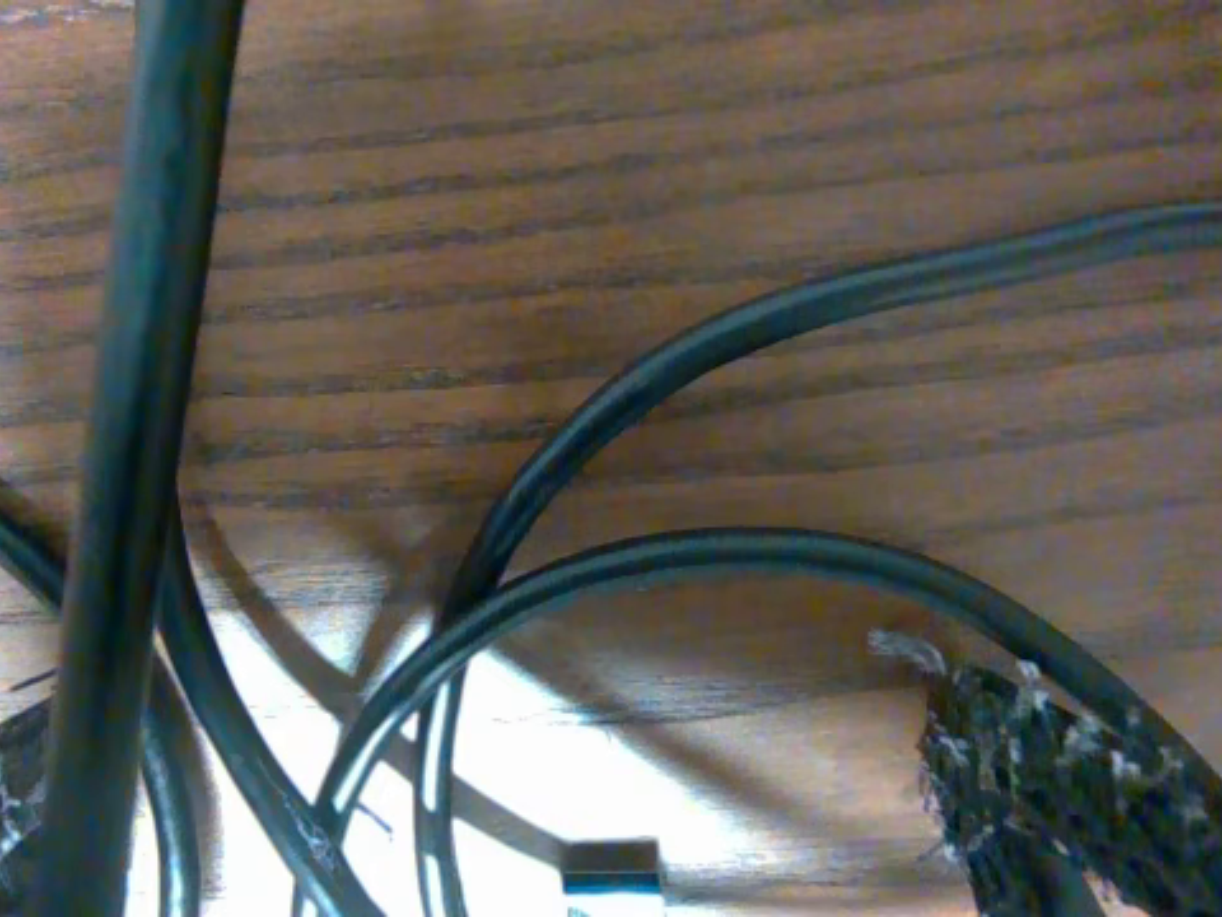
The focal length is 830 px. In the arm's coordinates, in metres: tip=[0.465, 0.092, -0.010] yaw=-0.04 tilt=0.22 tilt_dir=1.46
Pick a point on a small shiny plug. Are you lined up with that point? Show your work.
Small shiny plug: pixel (617, 877)
Where the gripper would land: (502, 746)
Error right in the image ≈ 0.015 m
Error up in the image ≈ -0.018 m
Image right, in the arm's axes = (cos(yaw), sin(yaw)) = (cos(-0.04), sin(-0.04)) = (0.999, -0.040)
Image up, in the arm's axes = (-sin(yaw), cos(yaw)) = (0.040, 0.999)
Move = error right * image right + error up * image up = 0.015 * (0.999, -0.040) + (-0.018) * (0.040, 0.999) = (0.014, -0.019) m
New position = tip + move = (0.465, 0.092) + (0.014, -0.019) = (0.479, 0.073) m
Length of the move = sqrt(0.014^2 + (-0.019)^2) = 0.024 m
Lined up (within 0.02 m)? 0.024 >= 0.02, so no
